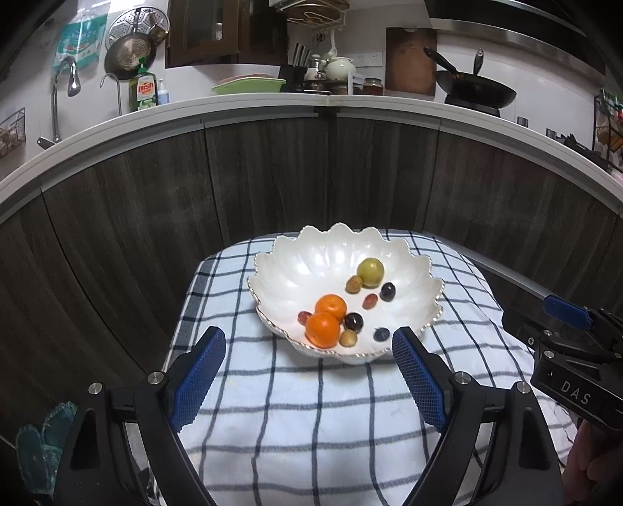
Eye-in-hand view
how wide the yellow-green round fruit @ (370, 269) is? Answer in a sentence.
Side to side, the width of the yellow-green round fruit @ (370, 269) is about 4.1 cm.

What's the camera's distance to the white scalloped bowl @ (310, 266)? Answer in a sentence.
The depth of the white scalloped bowl @ (310, 266) is 42.5 cm.

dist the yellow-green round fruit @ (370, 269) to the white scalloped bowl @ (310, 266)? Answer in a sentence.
The distance separating the yellow-green round fruit @ (370, 269) and the white scalloped bowl @ (310, 266) is roughly 10.8 cm.

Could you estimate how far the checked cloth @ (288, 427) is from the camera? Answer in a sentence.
Relative to the camera, the checked cloth @ (288, 427) sits at a depth of 21.4 cm.

